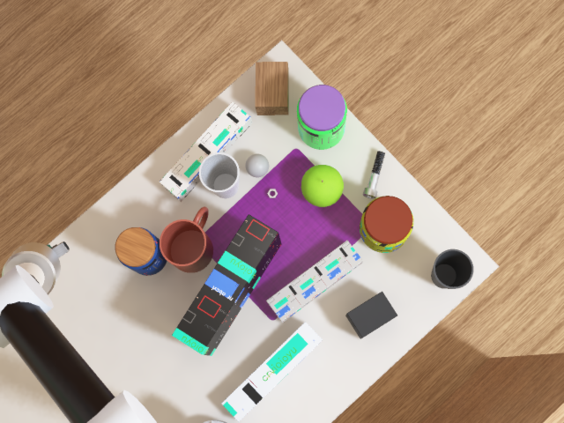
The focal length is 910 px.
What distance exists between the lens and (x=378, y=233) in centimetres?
151.7

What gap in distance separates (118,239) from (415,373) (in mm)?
1214

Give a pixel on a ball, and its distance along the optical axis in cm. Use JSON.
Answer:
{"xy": [256, 165], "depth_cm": 160.8}

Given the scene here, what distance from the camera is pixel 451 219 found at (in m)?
1.622

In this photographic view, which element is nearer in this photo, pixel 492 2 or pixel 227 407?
pixel 227 407

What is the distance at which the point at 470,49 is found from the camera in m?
2.614

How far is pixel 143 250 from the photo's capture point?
1500 mm

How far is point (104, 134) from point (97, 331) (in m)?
1.106

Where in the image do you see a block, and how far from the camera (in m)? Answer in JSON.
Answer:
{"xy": [271, 88], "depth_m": 1.618}

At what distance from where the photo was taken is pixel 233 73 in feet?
8.621

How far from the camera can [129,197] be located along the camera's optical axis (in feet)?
5.417

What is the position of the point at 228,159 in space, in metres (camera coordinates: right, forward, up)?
(-0.092, 1.561, 0.089)

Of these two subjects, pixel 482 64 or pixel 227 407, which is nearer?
pixel 227 407

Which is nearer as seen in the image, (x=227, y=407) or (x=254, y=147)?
(x=227, y=407)

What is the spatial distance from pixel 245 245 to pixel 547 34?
4.956 feet

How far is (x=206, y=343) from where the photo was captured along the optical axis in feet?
4.780

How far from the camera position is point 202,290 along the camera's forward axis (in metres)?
1.472

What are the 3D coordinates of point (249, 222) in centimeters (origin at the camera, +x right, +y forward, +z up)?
(-5.3, 148.8, -1.8)

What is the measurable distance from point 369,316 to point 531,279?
43.56 inches
